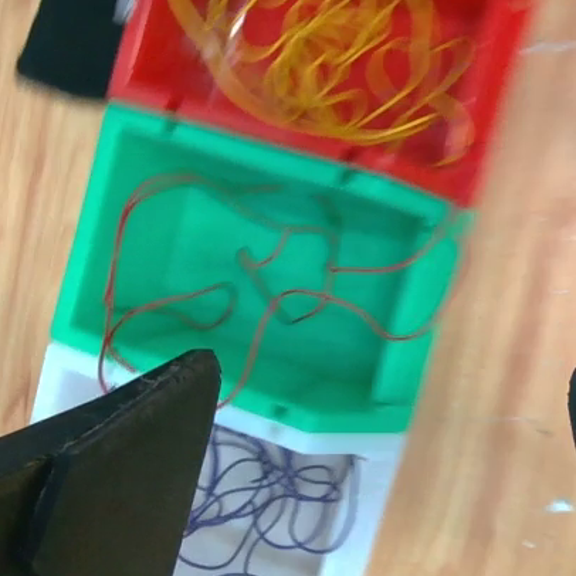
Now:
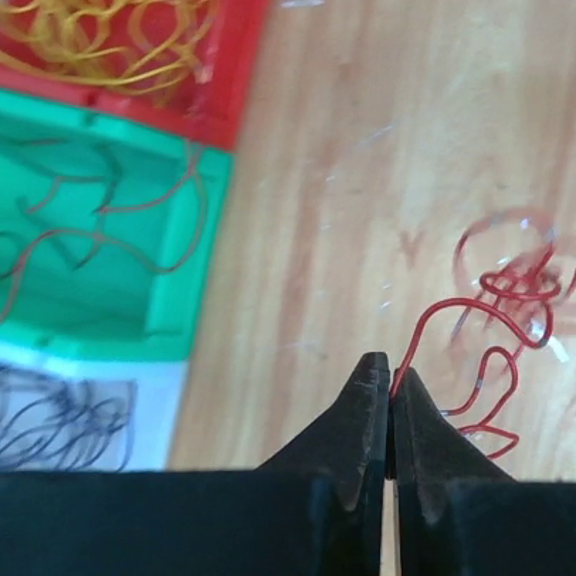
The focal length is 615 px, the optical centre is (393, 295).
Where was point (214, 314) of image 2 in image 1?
[429, 378]
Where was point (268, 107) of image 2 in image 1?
[503, 159]
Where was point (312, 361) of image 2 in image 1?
[534, 436]
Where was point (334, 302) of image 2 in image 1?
[563, 375]
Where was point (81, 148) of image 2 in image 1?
[302, 197]
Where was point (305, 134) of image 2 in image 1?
[542, 189]
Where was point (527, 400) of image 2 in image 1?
out of view
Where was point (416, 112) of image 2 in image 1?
out of view
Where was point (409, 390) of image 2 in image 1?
on the gripper
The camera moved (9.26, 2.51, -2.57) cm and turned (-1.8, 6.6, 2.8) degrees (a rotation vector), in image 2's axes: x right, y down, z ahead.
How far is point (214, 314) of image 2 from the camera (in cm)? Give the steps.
Match in image 1: (429, 378)
Lens distortion: small
Without the rotation = (429, 378) rotated by (1.8, -6.6, -2.8) degrees = (362, 358)
Shift in x = 362 - 214 = 148 px
Pixels from centre = 362 - 393 = -31 px
Depth = (focal length * move right - pixels from centre * move ahead) / shift = (615 * 9.26 - (-31) * (-2.57)) / 148 = (5694.9 - 79.67) / 148 = 5615.23 / 148 = 37.9 cm
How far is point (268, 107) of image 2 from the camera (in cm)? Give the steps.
Match in image 1: (503, 159)
Lens distortion: small
Without the rotation = (503, 159) rotated by (1.8, -6.6, -2.8) degrees = (424, 137)
Shift in x = 424 - 268 = 156 px
Pixels from centre = 424 - 393 = 31 px
Depth = (focal length * move right - pixels from centre * move ahead) / shift = (615 * 9.26 - 31 * (-2.57)) / 156 = (5694.9 - (-79.67)) / 156 = 5774.57 / 156 = 37.0 cm
